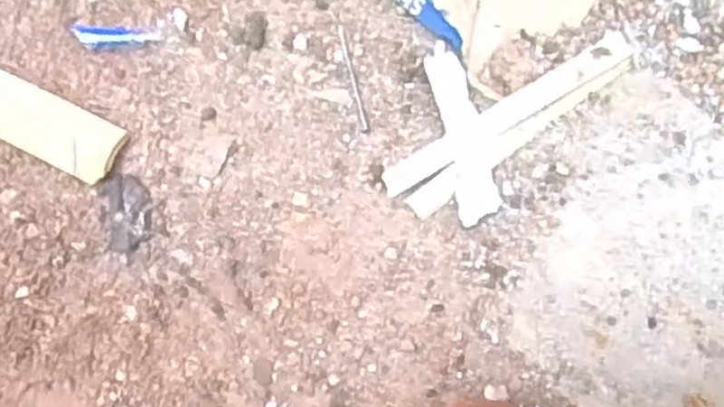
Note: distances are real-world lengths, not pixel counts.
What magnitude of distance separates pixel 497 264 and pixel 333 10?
7.85 inches

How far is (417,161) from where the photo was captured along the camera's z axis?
0.463 metres

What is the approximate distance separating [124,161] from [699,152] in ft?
1.234

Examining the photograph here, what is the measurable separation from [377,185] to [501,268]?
9.7 centimetres

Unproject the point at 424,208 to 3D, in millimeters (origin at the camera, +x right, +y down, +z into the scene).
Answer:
(41, 3, 464)

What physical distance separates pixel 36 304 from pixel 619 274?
1.285ft

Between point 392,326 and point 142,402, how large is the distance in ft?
0.597

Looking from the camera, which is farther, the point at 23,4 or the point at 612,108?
the point at 23,4

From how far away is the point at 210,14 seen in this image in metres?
0.492

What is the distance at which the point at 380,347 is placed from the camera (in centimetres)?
46.9

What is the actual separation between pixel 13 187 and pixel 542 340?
1.231 ft

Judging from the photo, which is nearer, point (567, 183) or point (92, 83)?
point (567, 183)

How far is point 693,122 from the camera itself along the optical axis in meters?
0.451

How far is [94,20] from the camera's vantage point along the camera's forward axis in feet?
1.642

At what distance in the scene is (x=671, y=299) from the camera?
43.6cm

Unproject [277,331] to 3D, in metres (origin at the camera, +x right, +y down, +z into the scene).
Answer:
(-0.057, 0.087, 0.484)

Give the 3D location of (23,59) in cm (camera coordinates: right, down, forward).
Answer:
(-22.9, -9.7, 50.4)

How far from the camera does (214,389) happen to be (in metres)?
0.499

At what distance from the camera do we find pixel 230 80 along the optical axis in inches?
19.31

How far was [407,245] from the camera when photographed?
0.468m
